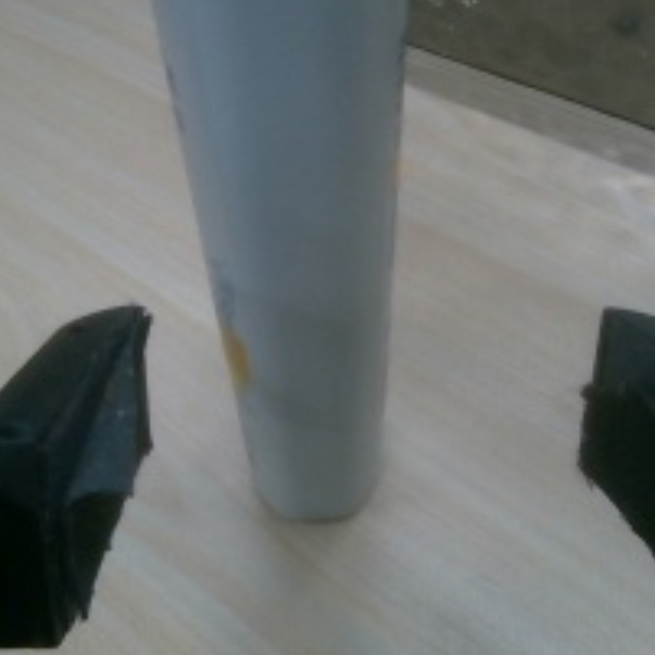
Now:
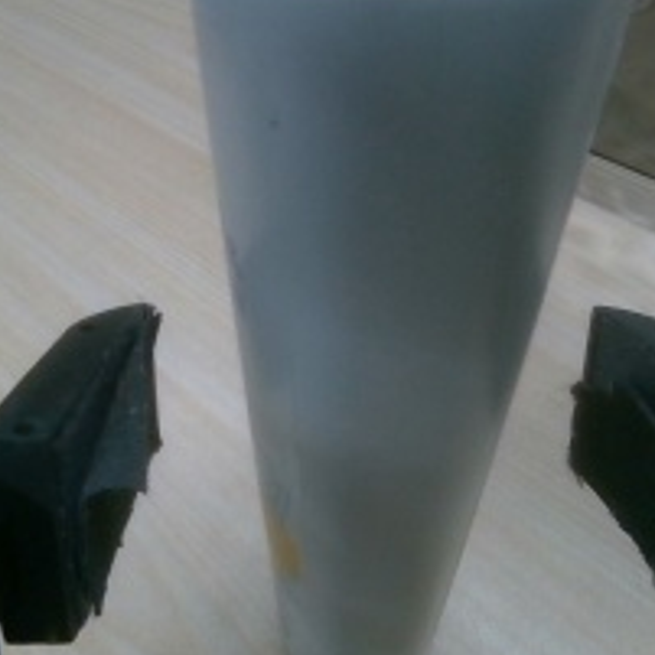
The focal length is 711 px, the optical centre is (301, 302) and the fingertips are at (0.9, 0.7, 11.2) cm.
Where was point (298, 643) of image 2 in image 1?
[263, 476]
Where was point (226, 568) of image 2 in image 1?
[203, 432]
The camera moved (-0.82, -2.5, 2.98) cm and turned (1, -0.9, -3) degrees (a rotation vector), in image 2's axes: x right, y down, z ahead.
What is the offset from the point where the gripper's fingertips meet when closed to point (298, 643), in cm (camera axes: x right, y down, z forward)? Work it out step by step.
Same point in image 1: (263, 476)
Lens distortion: small
Corrected for the turn = (263, 476) rotated by (-1, 0.9, 3) degrees = (265, 487)
Parallax in y = 487 - 643 = -156 px
Pixels from centre = 487 - 302 = 185 px
Depth = (focal length · move down - pixels from centre · move ahead) / parallax = (711 · (-2.5) - 185 · 2.98) / (-156) = (-1777.5 - 551.3) / (-156) = -2328.8 / (-156) = 14.9 cm
Right of the camera = (x - centre x) · depth / focal length = (298 - 301) · 14.9 / 711 = -0.1 cm
Down from the camera = (y - centre y) · depth / focal length = (643 - 302) · 14.9 / 711 = 7.1 cm
Offset = (right, down, depth) - fingertips = (-0.1, 7.1, 14.9) - (0.9, 0.7, 11.2) = (-1.0, 6.4, 3.7) cm
Between the fingers? no
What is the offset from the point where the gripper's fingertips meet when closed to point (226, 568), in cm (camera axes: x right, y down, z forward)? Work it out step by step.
Same point in image 1: (203, 432)
Lens distortion: small
Corrected for the turn = (203, 432) rotated by (-1, 0.9, 3) degrees = (207, 440)
Parallax in y = 440 - 568 = -128 px
Pixels from centre = 440 - 302 = 138 px
Depth = (focal length · move down - pixels from centre · move ahead) / parallax = (711 · (-2.5) - 138 · 2.98) / (-128) = (-1777.5 - 411.24) / (-128) = -2188.74 / (-128) = 17.1 cm
Right of the camera = (x - centre x) · depth / focal length = (226 - 301) · 17.1 / 711 = -1.8 cm
Down from the camera = (y - centre y) · depth / focal length = (568 - 302) · 17.1 / 711 = 6.4 cm
Offset = (right, down, depth) - fingertips = (-1.8, 6.4, 17.1) - (0.9, 0.7, 11.2) = (-2.7, 5.7, 5.9) cm
Between the fingers? no
